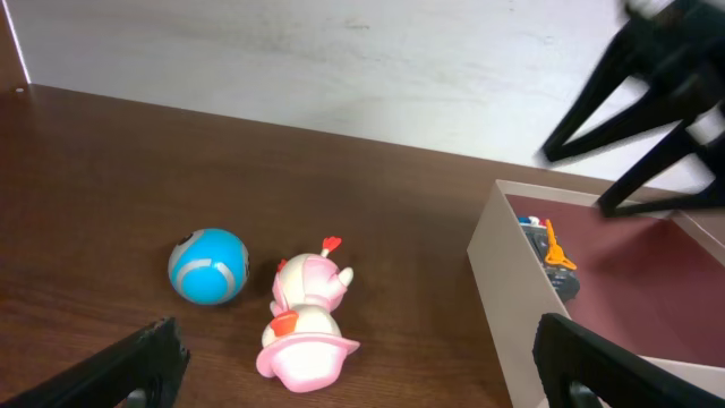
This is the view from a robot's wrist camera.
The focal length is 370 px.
Quick check: is the hand left or right of the blue ball in the frame?
right
With respect to the blue ball at 210,255, what is the relative position of the pink-and-white toy at 306,350 along the camera's left/right, up/down and forward/back axes?
0.076 m to the right, 0.054 m down, 0.039 m back
